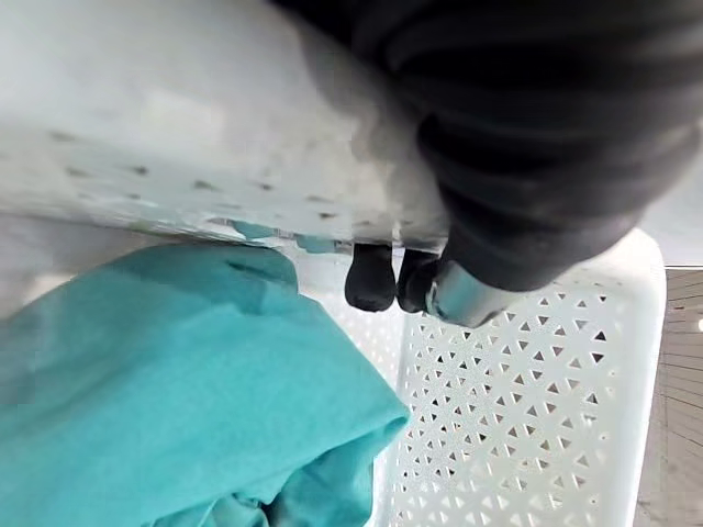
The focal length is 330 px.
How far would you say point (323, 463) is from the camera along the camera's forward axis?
0.521ft

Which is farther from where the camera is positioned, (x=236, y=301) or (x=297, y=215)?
(x=236, y=301)

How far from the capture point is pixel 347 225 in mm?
85

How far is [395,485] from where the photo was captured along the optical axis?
0.253 meters

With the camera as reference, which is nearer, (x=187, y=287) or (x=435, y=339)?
(x=187, y=287)

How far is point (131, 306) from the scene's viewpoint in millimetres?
121

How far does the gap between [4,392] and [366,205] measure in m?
0.135

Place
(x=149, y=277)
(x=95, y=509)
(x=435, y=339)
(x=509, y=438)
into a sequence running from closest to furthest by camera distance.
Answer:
(x=95, y=509)
(x=149, y=277)
(x=509, y=438)
(x=435, y=339)

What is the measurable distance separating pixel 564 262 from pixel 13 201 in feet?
0.465

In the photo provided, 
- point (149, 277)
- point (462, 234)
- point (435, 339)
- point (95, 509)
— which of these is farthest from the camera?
point (435, 339)

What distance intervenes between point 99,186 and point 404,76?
0.220ft

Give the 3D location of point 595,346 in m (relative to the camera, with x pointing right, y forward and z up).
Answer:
(0.112, 0.158, -0.035)

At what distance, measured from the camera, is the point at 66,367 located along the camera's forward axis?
0.369ft

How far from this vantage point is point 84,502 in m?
0.101

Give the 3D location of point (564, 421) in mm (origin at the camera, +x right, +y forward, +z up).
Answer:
(103, 168, -75)

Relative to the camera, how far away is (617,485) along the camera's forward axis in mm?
148

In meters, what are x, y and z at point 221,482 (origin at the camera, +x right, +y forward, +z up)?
(-0.051, 0.121, -0.076)

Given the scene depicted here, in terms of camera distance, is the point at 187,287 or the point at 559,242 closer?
the point at 559,242

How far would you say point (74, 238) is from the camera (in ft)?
0.429

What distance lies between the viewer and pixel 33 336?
11.4 centimetres

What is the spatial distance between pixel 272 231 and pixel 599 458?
179 millimetres

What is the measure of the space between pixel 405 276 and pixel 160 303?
94mm

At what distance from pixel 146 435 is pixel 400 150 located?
12.2 centimetres
